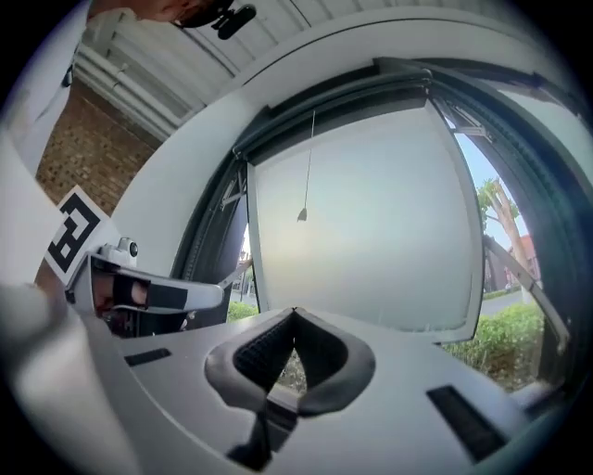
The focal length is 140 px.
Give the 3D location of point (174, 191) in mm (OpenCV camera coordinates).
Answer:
(-427, -171, 389)

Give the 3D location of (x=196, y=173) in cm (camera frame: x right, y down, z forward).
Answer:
(-39.7, -26.9, 46.3)

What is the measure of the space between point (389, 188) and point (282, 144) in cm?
43.3

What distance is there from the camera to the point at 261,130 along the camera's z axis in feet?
1.530

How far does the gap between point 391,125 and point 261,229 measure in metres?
0.630

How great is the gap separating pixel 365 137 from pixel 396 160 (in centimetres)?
13.0

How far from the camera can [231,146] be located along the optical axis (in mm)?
612

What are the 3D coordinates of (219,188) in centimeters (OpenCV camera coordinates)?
(-29.2, -19.5, 47.8)

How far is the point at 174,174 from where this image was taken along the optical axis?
0.387m

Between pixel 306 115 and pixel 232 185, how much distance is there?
1.266 feet

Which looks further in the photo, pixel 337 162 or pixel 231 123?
pixel 231 123

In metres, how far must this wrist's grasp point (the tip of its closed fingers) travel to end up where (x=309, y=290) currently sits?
0.400

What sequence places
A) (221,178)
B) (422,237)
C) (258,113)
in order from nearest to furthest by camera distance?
(422,237) < (221,178) < (258,113)

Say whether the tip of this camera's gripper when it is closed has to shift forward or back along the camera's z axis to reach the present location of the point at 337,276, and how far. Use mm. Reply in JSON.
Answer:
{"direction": "forward", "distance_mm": 325}

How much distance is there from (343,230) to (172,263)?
22.20 inches

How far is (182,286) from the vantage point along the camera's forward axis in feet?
0.329

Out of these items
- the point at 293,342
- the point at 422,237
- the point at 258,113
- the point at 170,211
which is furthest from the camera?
the point at 258,113

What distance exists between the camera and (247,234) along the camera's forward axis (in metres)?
0.602

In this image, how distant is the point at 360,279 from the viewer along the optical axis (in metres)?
0.395

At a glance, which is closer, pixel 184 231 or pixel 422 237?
pixel 422 237

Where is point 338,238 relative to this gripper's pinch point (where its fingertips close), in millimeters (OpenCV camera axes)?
(142, -56, 327)

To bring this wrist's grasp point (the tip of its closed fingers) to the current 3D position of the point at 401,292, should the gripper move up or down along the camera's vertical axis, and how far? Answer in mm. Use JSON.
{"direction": "down", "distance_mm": 98}

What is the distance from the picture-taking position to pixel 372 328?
13.90 inches

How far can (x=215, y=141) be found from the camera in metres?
0.535

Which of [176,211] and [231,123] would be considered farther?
[231,123]

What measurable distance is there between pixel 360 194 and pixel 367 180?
4.9 centimetres

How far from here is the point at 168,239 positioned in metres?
0.365
